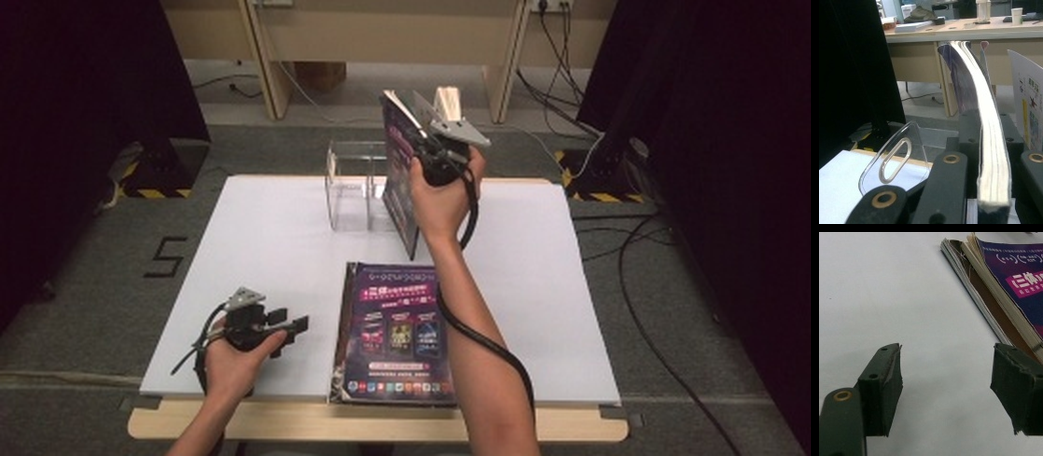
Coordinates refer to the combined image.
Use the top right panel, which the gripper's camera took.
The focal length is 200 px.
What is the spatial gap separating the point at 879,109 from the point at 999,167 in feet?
5.295

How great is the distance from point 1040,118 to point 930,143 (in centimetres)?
22.7

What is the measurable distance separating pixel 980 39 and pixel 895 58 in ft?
2.557

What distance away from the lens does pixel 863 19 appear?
1261 millimetres

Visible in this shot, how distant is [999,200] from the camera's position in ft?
0.180

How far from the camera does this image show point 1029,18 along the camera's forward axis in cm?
135.6

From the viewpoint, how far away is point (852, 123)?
1676 millimetres

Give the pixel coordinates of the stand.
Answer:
(893,159)

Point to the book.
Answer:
[990,140]

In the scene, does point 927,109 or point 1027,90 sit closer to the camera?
point 1027,90

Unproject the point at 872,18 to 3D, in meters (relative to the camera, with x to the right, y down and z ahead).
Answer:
(-0.332, -0.546, 1.245)

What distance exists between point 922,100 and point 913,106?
142mm

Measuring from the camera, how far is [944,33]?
1456mm

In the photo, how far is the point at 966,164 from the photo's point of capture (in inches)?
2.61

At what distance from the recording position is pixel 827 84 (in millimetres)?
1433

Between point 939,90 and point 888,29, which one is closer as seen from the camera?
point 888,29

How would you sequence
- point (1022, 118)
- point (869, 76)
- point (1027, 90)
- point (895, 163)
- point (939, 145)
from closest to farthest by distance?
point (1027, 90), point (1022, 118), point (939, 145), point (895, 163), point (869, 76)

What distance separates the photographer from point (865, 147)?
5.332 ft

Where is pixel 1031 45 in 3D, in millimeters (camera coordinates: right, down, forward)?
(642, -430, 1219)
